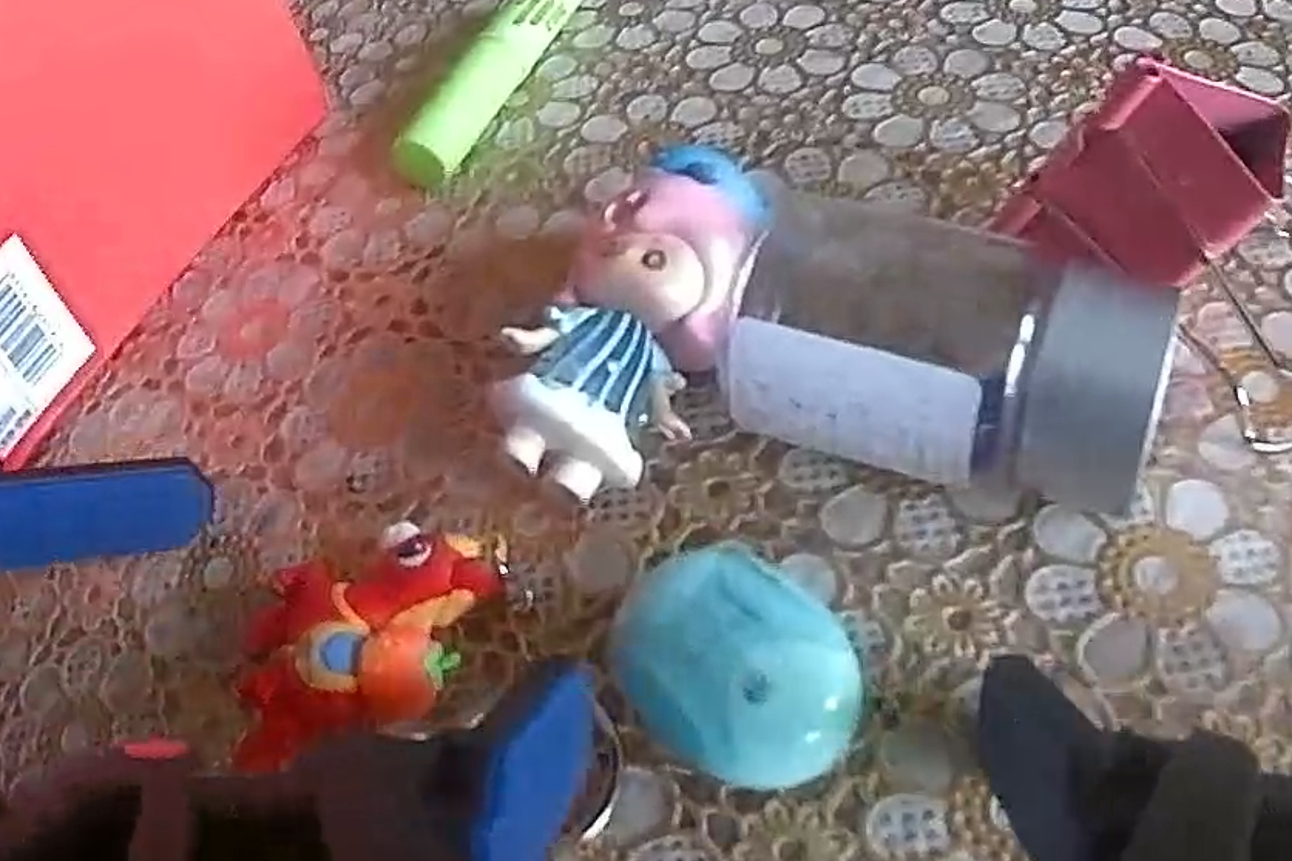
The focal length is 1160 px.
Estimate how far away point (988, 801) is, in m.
0.16
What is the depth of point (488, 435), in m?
0.22
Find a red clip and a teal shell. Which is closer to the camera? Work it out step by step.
Red clip: pixel (1158, 181), depth ≈ 17.8 cm
Teal shell: pixel (741, 667), depth ≈ 15.6 cm
Comparison: 15.6 < 17.8
Closer: teal shell
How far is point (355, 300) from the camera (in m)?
0.25
